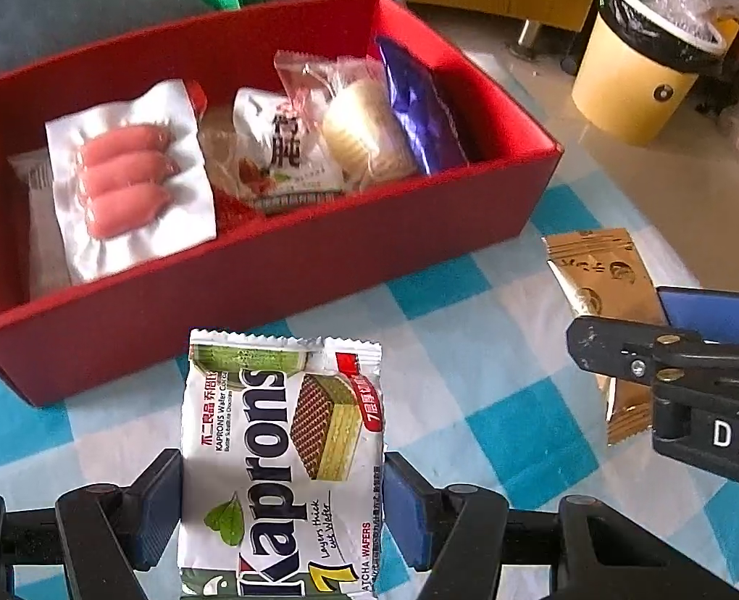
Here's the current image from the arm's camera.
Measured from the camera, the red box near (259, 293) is 23.4 centimetres away.
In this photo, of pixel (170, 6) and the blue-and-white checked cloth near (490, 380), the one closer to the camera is the blue-and-white checked cloth near (490, 380).
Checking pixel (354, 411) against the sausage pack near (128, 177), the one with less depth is pixel (354, 411).
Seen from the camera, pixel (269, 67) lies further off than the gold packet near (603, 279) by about 15.4 centimetres.
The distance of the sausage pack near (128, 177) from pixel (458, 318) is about 17.4 centimetres.
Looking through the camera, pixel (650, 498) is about 24.5 centimetres away.
